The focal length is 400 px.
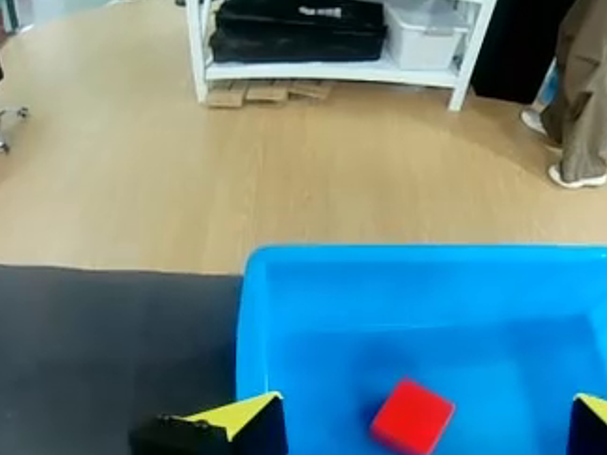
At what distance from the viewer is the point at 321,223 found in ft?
3.933

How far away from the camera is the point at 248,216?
122.8 cm

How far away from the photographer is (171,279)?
0.826ft

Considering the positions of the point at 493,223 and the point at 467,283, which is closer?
the point at 467,283

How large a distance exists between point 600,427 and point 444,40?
5.176 ft

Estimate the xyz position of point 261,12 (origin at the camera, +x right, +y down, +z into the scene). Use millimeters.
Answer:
(-226, -852, 1424)

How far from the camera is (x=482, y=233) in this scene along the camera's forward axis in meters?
1.161

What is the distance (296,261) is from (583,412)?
0.120m

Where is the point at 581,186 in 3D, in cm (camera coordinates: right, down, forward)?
(109.3, -18.8, 128.8)

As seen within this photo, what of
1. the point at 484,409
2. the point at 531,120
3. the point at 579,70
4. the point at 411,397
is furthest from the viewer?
the point at 531,120

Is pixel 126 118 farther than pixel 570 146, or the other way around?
pixel 126 118

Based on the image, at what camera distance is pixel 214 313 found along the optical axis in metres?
0.235

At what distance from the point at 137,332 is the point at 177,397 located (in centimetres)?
5.1

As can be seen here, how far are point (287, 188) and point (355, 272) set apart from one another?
113.6cm

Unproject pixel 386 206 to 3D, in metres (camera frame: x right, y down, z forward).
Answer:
(0.263, -0.066, 1.234)

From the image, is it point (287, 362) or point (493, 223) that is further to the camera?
point (493, 223)

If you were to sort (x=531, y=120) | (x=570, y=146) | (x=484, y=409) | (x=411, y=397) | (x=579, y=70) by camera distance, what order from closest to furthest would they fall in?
1. (x=411, y=397)
2. (x=484, y=409)
3. (x=579, y=70)
4. (x=570, y=146)
5. (x=531, y=120)

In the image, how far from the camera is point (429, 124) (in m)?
1.494

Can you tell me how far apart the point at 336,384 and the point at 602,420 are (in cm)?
14.8

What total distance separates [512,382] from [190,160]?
53.89 inches

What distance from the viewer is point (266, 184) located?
1.307 meters

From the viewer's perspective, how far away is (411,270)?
6.64 inches

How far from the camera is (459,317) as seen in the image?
201 millimetres
